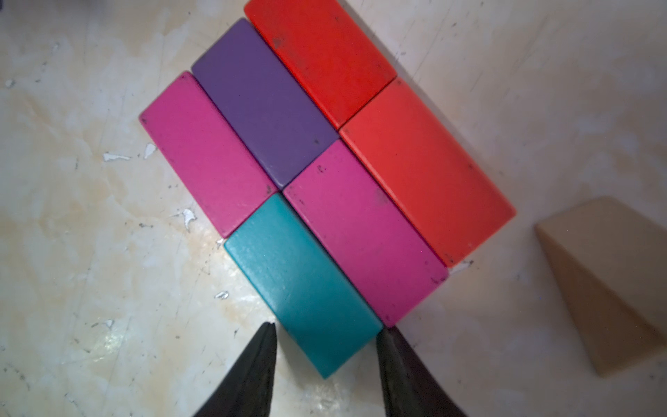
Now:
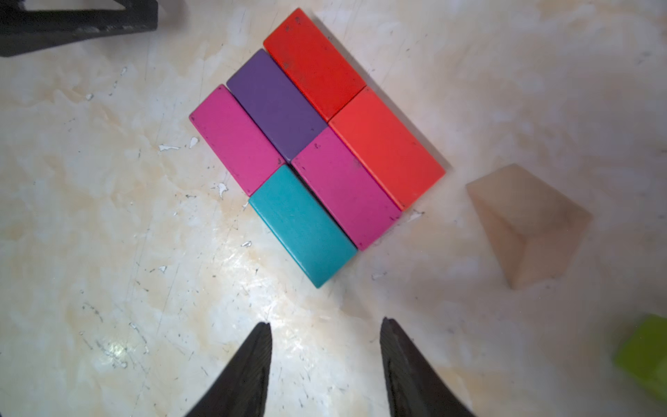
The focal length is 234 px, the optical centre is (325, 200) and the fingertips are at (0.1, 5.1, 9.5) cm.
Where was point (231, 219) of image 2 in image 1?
[200, 260]
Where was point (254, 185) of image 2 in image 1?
[231, 222]
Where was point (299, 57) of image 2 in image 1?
[297, 31]
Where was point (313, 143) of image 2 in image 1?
[316, 164]
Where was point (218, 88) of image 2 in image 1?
[181, 76]
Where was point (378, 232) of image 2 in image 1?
[414, 301]
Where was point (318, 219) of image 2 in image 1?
[323, 277]
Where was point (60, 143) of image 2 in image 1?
out of view
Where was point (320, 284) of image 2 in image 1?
[327, 373]
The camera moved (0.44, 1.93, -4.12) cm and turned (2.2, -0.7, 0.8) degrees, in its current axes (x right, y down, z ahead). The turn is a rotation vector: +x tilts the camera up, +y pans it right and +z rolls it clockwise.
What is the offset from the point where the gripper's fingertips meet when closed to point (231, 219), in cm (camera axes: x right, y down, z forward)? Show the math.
Same point in image 1: (200, 260)
Lens distortion: small
With the camera's turn undone = (200, 260) rotated by (-2.2, 0.7, -0.8) degrees = (203, 271)
Shift in y = 271 - 219 = 52 px
Pixels from centre = 271 - 200 = 71 px
Depth = (focal length × move down - pixels from centre × move ahead) / shift = (234 × 1.93 - 71 × (-4.12)) / 52 = (451.62 - (-292.52)) / 52 = 744.14 / 52 = 14.3 cm
Right of the camera = (x - centre x) × depth / focal length = (231 - 325) × 14.3 / 234 = -5.7 cm
Down from the camera = (y - centre y) × depth / focal length = (219 - 200) × 14.3 / 234 = 1.2 cm
From the fingertips = (right, down, depth) - fingertips = (-5.7, 1.2, 14.3) - (0.1, 5.1, 9.5) = (-5.8, -3.9, 4.8) cm
Between the fingers? no
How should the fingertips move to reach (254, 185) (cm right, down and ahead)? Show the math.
Same point in image 1: (231, 222)
Lens distortion: small
With the camera's turn undone = (231, 222) rotated by (-2.2, 0.7, -0.8) degrees = (234, 232)
Shift in y = 232 - 185 = 47 px
Pixels from centre = 232 - 200 = 32 px
Depth = (focal length × move down - pixels from centre × move ahead) / shift = (234 × 1.93 - 32 × (-4.12)) / 47 = (451.62 - (-131.84)) / 47 = 583.46 / 47 = 12.4 cm
Right of the camera = (x - centre x) × depth / focal length = (254 - 325) × 12.4 / 234 = -3.8 cm
Down from the camera = (y - centre y) × depth / focal length = (185 - 200) × 12.4 / 234 = -0.8 cm
From the fingertips = (right, down, depth) - fingertips = (-3.8, -0.8, 12.4) - (0.1, 5.1, 9.5) = (-3.9, -5.9, 2.9) cm
Between the fingers? no
